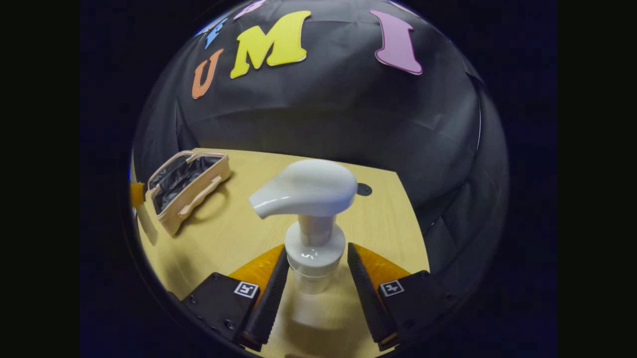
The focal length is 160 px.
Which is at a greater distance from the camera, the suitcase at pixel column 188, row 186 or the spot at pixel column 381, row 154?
The spot at pixel column 381, row 154
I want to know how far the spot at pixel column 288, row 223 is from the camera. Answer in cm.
28.8 centimetres
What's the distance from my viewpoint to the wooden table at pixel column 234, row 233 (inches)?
9.7 inches
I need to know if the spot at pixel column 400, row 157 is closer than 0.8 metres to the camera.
Yes
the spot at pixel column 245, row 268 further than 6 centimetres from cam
Yes
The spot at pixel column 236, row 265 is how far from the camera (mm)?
190 millimetres
